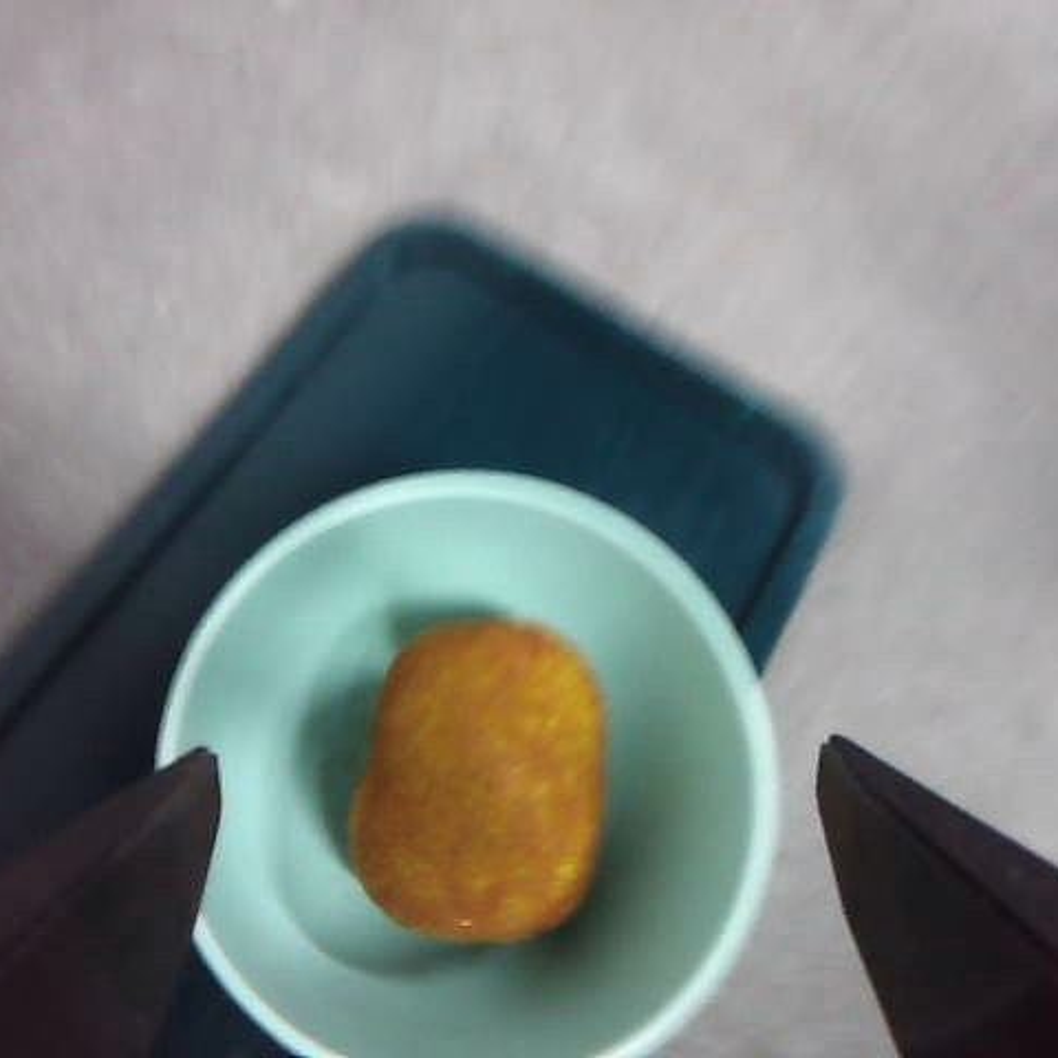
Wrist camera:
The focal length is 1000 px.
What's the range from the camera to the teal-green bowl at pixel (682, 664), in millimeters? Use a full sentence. From the viewpoint of this photo, the teal-green bowl at pixel (682, 664) is 229 mm away.
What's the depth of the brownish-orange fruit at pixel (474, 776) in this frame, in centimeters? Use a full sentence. In this image, the depth of the brownish-orange fruit at pixel (474, 776) is roughly 20.8 cm.
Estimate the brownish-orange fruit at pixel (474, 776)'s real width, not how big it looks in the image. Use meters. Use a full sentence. The real width of the brownish-orange fruit at pixel (474, 776) is roughly 0.053 m.
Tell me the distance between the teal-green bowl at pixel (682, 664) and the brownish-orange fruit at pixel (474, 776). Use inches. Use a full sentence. The teal-green bowl at pixel (682, 664) and the brownish-orange fruit at pixel (474, 776) are 2.2 in apart.
